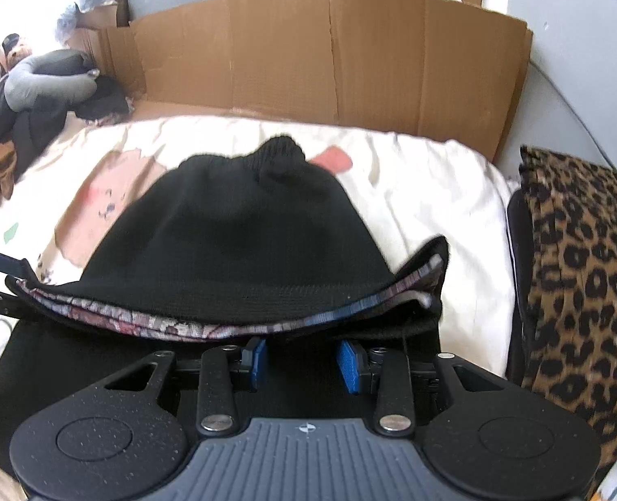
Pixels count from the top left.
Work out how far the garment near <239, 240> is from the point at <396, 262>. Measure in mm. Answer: approximately 121 mm
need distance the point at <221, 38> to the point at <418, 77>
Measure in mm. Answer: approximately 334 mm
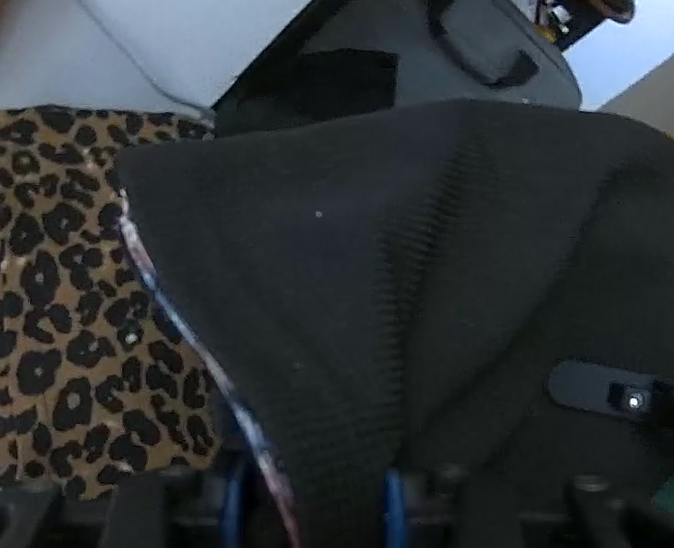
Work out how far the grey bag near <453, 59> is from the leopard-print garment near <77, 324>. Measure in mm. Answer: approximately 541 mm
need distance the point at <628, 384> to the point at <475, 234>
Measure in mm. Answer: approximately 106 mm
